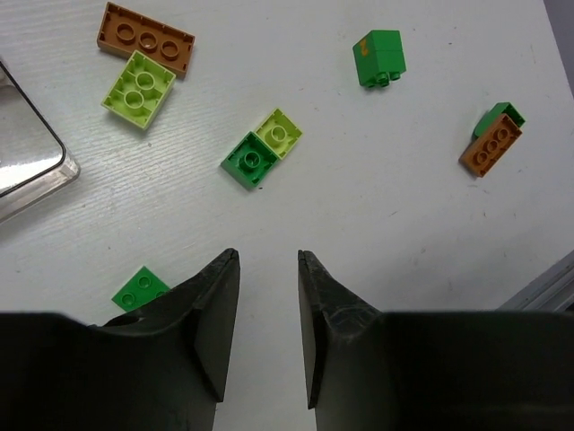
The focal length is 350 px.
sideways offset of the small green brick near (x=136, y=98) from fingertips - Left: 10 centimeters.
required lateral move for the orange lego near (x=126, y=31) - Left.
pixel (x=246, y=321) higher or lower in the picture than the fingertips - Lower.
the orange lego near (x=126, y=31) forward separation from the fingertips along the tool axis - 19 centimeters.
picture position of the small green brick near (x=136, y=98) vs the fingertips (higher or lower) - Higher.
